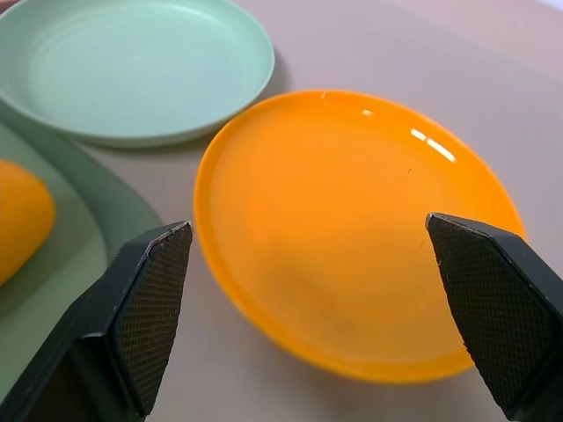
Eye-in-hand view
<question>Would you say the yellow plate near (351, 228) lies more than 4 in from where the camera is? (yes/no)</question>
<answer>Yes</answer>
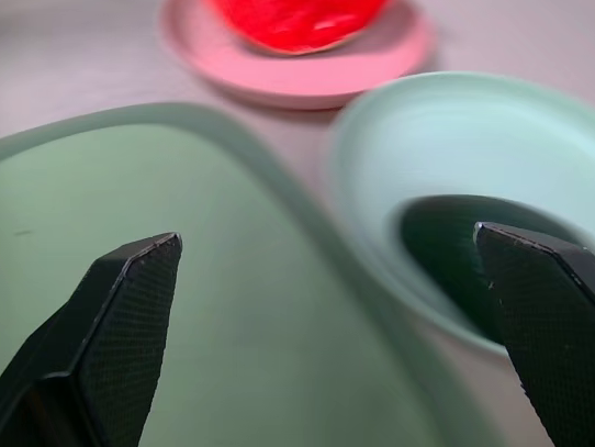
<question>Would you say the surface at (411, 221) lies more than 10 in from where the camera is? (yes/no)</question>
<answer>No</answer>
